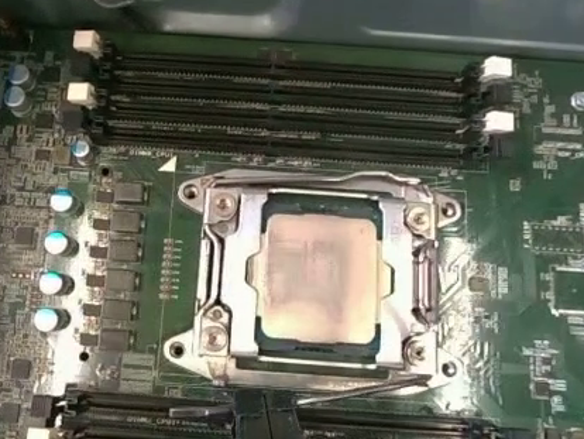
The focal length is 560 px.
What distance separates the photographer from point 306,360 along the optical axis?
0.627 feet

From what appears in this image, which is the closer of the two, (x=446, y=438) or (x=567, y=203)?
(x=446, y=438)

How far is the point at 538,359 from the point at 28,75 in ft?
0.683

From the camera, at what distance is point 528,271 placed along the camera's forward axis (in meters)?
0.211

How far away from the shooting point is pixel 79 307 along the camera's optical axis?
19.0cm

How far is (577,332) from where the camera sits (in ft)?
0.688

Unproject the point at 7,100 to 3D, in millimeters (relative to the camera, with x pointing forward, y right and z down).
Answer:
(191, -103, -43)

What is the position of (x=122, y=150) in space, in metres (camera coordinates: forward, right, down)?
(0.201, -0.063, -0.026)

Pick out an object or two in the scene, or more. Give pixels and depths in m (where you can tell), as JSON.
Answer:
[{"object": "cpu cover", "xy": [220, 280], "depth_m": 0.194}, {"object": "thin lever wire", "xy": [360, 393]}]

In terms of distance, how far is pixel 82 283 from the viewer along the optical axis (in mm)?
191

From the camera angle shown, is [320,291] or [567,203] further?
[567,203]

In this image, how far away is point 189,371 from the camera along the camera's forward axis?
191 millimetres

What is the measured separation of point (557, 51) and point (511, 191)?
0.189 ft

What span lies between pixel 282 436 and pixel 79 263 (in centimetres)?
10.1

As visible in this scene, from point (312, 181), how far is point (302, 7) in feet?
0.203

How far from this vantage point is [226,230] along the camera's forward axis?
0.197 meters

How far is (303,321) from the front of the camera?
0.627 feet

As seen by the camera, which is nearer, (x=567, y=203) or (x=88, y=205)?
(x=88, y=205)
